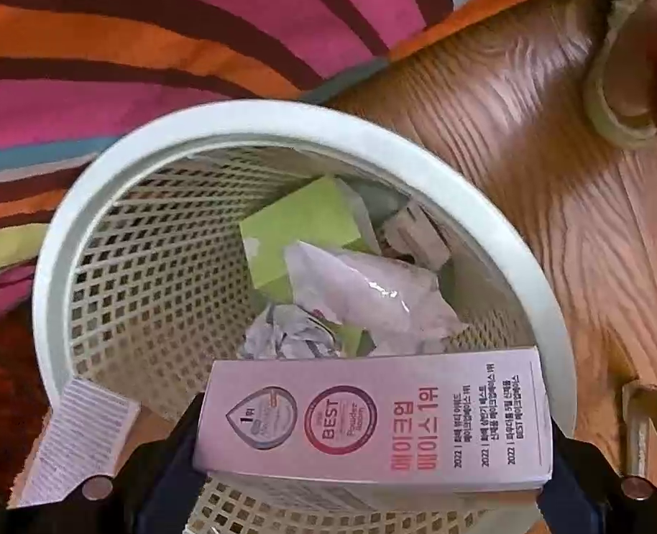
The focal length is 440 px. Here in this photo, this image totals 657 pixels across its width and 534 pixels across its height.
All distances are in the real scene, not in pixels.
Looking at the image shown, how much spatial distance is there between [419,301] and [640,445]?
12.04 inches

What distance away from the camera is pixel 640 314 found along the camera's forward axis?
322 mm

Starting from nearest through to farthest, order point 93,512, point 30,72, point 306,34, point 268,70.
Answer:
point 93,512 → point 30,72 → point 306,34 → point 268,70

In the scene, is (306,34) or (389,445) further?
(306,34)

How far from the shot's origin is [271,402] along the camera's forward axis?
93mm

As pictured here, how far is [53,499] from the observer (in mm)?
109

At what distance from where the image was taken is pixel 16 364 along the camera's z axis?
11.87 inches

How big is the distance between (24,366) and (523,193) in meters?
0.447

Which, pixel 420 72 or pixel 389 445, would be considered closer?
pixel 389 445

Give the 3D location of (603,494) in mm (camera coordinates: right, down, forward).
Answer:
(50, 42, 62)

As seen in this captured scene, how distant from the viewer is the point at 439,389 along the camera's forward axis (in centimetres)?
8.3

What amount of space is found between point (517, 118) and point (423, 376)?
29.6cm

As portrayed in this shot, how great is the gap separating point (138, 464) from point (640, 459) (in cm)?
46.1

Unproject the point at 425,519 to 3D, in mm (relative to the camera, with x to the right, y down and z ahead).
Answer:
(49, 133, 200)

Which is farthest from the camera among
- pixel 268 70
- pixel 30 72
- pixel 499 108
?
pixel 499 108

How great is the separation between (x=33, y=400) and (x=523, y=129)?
47.1 cm

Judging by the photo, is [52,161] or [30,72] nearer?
[30,72]

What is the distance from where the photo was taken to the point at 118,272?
0.711 feet

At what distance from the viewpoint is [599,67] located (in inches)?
10.45

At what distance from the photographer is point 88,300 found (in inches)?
7.97

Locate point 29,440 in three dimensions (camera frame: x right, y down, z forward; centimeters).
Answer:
(-26.4, 14.5, 29.6)

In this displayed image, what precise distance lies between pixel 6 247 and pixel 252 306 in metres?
0.232

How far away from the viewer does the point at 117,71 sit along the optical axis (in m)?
0.111
